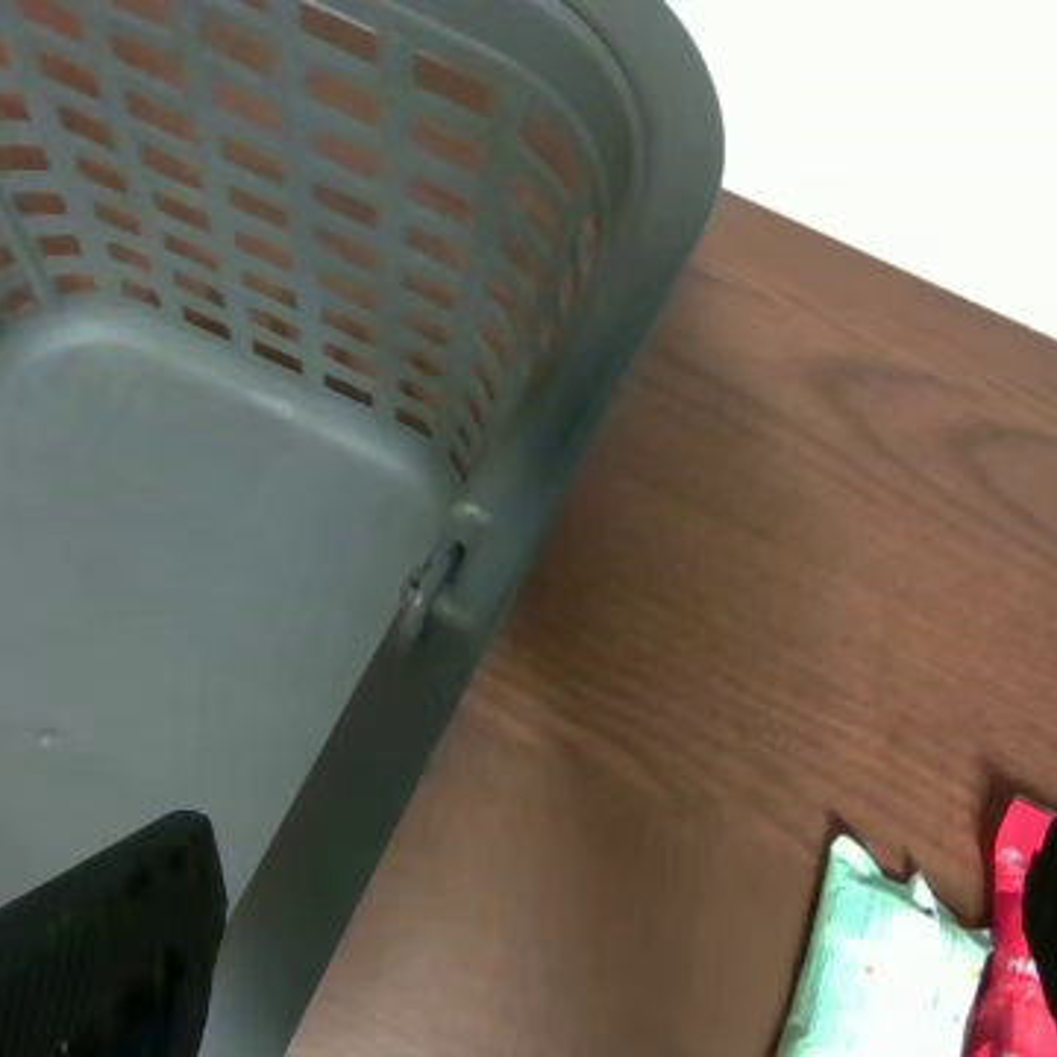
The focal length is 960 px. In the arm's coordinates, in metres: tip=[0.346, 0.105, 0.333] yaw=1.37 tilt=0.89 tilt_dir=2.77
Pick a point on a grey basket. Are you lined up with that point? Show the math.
Grey basket: at (171, 283)
Going straight down, the gripper lands at: (443, 926)
Error right in the picture ~ -0.147 m
Error up in the picture ~ 0.266 m
Picture right, in the arm's axes = (cos(yaw), sin(yaw)) = (cos(1.37), sin(1.37)) = (0.199, 0.980)
Picture up, in the arm's axes = (-sin(yaw), cos(yaw)) = (-0.980, 0.199)
Move = error right * picture right + error up * picture up = -0.147 * (0.199, 0.980) + 0.266 * (-0.980, 0.199) = (-0.290, -0.091) m
Target = tip + move = (0.346, 0.105) + (-0.290, -0.091) = (0.056, 0.014) m
Distance to move = sqrt((-0.290)**2 + (-0.091)**2) = 0.304 m
Lined up (within 0.02 m)? 0.304 >= 0.02, so no
